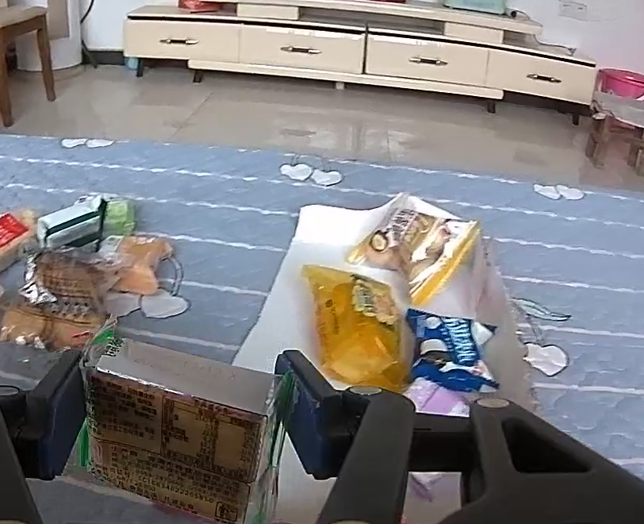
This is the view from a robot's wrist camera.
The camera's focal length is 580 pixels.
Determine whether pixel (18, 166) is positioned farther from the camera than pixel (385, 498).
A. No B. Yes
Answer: B
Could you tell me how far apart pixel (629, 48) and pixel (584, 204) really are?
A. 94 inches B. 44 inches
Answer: A
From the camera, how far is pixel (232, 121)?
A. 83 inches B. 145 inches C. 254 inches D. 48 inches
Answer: A
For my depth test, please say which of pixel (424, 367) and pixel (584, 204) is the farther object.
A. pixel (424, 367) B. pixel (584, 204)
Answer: B
